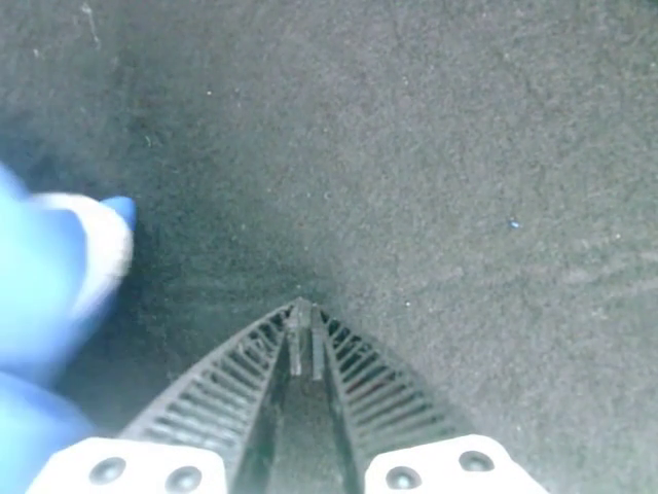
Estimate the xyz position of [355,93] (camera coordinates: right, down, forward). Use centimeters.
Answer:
(1.0, -4.5, 14.4)

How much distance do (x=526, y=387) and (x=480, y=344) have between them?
0.016m

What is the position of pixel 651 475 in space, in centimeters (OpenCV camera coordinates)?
(8.5, 6.1, 11.9)

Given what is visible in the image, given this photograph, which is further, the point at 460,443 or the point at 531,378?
the point at 531,378

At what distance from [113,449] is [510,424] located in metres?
0.100

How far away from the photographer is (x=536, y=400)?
126mm

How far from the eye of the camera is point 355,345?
109mm

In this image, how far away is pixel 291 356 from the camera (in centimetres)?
11.9

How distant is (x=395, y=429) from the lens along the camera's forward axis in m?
0.086

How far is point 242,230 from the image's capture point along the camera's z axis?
147 mm

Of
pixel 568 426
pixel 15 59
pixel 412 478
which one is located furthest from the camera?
pixel 15 59

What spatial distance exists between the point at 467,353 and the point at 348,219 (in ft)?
0.167

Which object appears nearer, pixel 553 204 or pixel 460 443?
pixel 460 443

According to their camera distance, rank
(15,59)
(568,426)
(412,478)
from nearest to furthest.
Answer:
1. (412,478)
2. (568,426)
3. (15,59)

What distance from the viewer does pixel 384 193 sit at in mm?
139

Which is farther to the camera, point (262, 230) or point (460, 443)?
point (262, 230)

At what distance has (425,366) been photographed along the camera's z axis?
0.133 meters

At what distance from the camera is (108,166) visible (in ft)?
0.523

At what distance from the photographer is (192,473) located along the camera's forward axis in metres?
0.074

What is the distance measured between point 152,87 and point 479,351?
0.438 feet

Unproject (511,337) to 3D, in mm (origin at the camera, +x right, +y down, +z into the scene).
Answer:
(52, 27, 129)

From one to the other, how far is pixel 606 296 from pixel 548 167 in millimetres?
38
